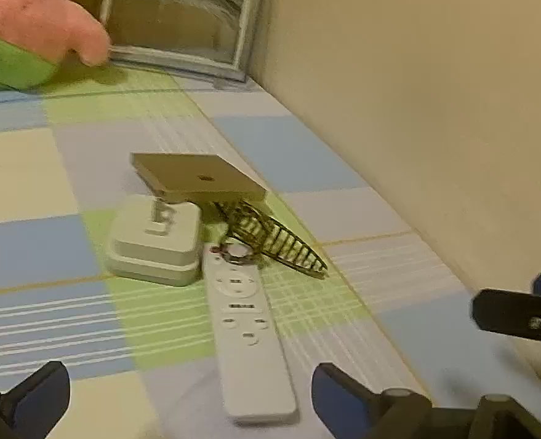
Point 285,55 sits 0.571 metres from the camera.
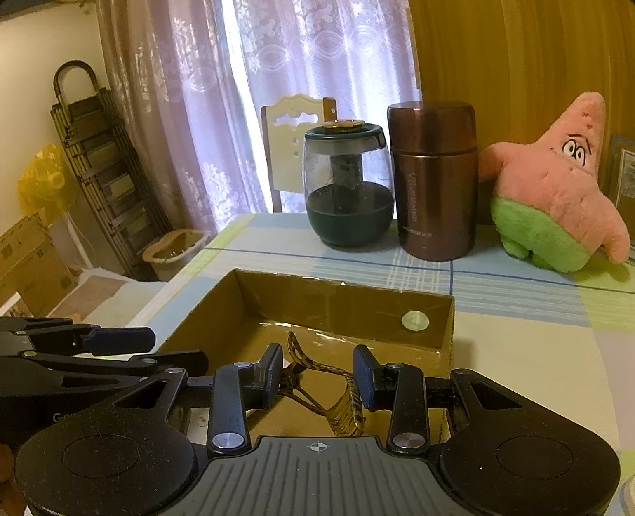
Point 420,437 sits 0.056 metres from the camera.
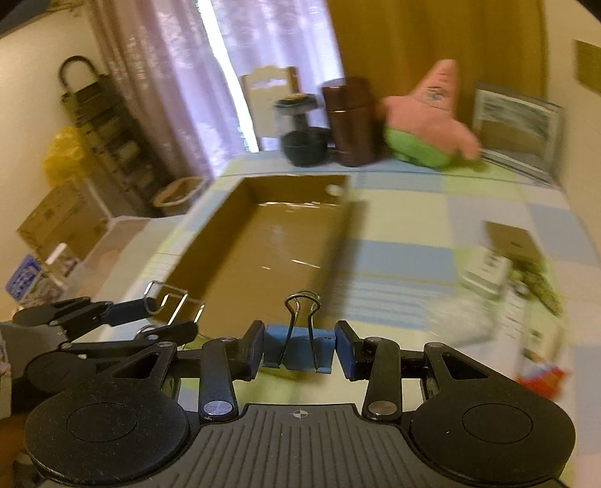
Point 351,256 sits 0.415 metres from the camera.
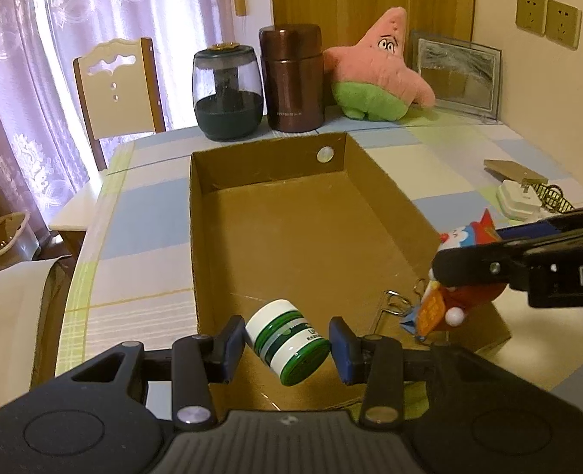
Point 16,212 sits 1.303 metres from the camera.
